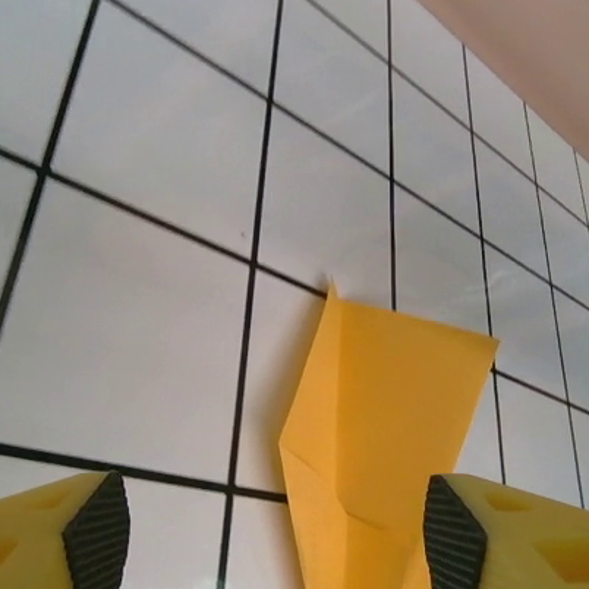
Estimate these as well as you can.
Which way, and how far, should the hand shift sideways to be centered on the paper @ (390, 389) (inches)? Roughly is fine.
right by 2

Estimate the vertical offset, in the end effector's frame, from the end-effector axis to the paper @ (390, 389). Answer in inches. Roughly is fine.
down by 4

